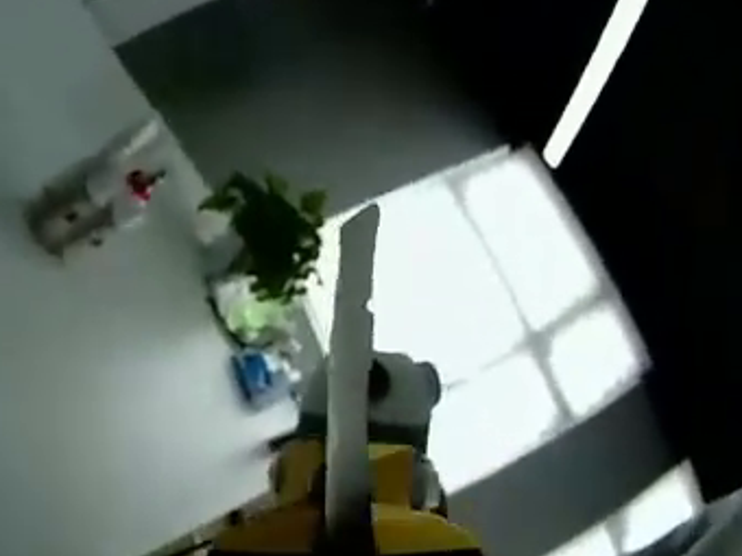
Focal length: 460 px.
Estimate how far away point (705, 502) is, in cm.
229.7
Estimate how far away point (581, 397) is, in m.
2.530
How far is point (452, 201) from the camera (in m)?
2.847
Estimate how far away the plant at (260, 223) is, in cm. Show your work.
Physical size ≈ 32.3 cm
Edge pixels: (254, 293), (265, 178)
Apparent size = √((265 - 254)² + (293 - 178)²) = 116 px
Depth = focal length · physical size / apparent size = 460 · 32.3 / 116 = 128.1 cm
